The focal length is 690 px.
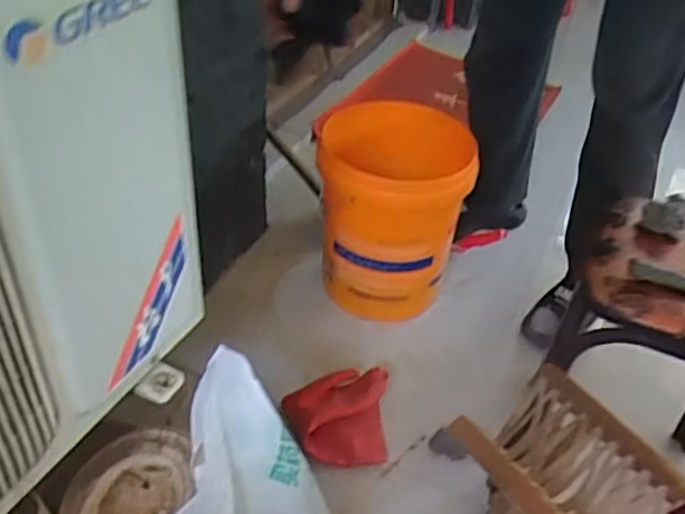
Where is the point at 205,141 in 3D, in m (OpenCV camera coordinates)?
(-0.284, -0.239, 1.445)

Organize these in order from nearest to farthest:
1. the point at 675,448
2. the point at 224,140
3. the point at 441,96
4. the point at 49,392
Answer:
the point at 49,392 < the point at 675,448 < the point at 224,140 < the point at 441,96

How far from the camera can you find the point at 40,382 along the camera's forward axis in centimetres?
60.7

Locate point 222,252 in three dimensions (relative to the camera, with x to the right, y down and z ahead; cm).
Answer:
(-27.3, -1.0, 158.3)

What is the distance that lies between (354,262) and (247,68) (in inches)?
17.33

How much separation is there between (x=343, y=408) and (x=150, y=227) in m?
0.65

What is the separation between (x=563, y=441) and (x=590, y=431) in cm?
3.8

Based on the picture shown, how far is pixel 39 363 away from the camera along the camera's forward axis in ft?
1.96

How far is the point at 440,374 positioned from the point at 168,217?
0.86 metres

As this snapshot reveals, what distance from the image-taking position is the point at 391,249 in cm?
134.3

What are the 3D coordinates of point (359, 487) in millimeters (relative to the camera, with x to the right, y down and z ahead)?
(30, 397, 1187)

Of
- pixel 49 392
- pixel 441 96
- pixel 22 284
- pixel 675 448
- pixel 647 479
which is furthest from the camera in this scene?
pixel 441 96

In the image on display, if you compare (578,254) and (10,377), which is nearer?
(10,377)

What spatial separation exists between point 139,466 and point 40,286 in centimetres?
42.5

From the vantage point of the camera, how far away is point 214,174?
149.7cm

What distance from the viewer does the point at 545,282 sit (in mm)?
1549

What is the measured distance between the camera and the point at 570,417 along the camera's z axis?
88.7cm

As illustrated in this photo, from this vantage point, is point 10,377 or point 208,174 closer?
point 10,377

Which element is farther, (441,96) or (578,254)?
(441,96)

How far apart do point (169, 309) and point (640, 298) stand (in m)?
0.58

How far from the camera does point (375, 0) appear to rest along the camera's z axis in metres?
2.70

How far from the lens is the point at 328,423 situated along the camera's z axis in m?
1.21

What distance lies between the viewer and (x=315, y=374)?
4.459 feet
